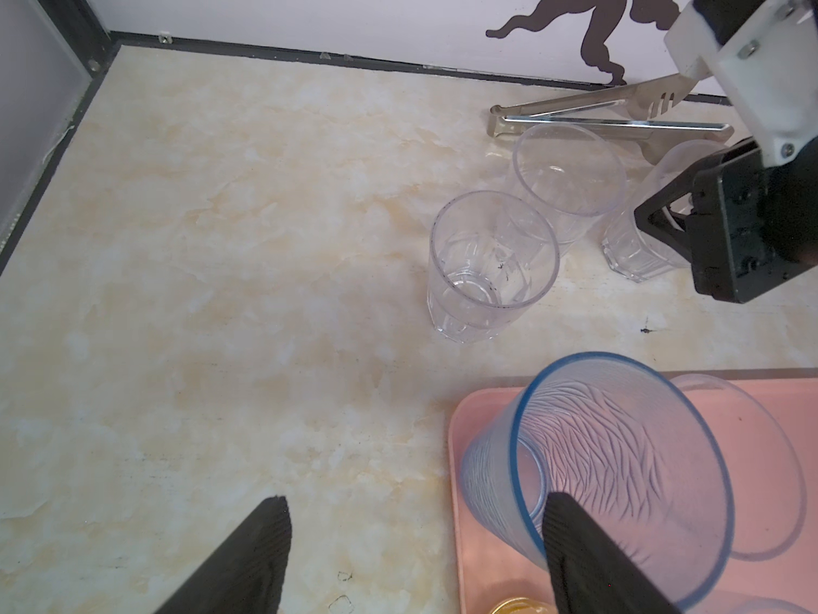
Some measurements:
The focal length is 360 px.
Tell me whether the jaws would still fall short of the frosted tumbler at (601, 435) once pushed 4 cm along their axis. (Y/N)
Y
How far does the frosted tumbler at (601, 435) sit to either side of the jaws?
right 102 mm
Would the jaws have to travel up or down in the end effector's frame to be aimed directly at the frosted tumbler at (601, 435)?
down
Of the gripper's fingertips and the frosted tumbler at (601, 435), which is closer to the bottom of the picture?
the gripper's fingertips
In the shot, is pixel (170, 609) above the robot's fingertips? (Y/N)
N
